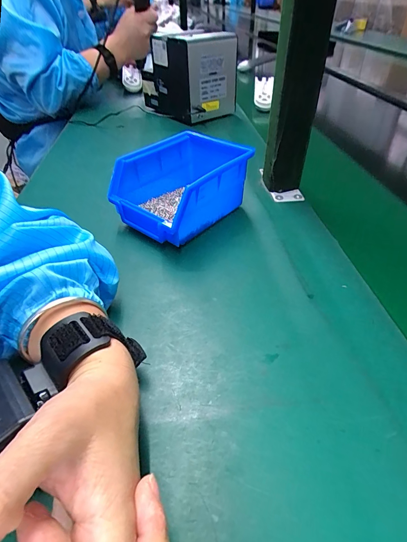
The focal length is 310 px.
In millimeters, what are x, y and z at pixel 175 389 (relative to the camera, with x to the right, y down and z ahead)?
(-20, 86, 226)

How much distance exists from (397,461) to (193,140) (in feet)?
1.250

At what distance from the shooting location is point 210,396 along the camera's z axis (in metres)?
0.221

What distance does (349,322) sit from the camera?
26.3cm

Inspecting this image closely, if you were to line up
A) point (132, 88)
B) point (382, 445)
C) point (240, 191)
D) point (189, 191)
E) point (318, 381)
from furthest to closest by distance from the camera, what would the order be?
point (132, 88) → point (240, 191) → point (189, 191) → point (318, 381) → point (382, 445)

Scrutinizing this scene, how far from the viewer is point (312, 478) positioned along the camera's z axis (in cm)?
18.1

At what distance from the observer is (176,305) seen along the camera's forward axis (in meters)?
0.286

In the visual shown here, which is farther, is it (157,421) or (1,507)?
(157,421)

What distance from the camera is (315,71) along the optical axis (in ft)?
1.072

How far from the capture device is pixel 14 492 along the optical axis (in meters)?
0.104

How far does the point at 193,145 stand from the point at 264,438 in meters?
0.346

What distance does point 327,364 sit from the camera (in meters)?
0.236

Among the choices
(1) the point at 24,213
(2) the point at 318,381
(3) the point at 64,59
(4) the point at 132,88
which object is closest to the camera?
(2) the point at 318,381

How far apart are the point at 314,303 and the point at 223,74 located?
1.759 ft

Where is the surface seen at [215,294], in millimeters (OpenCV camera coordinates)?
(12, 22, 298)

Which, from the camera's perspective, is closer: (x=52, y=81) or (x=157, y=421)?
(x=157, y=421)

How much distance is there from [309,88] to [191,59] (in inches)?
11.79

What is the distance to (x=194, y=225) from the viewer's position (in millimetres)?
345

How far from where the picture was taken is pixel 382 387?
8.73 inches

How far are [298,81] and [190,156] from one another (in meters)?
0.156

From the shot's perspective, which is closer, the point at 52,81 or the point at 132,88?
the point at 52,81

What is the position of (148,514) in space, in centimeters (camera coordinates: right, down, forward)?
(-2.2, 10.1, 12.8)

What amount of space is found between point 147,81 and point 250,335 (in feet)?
2.094
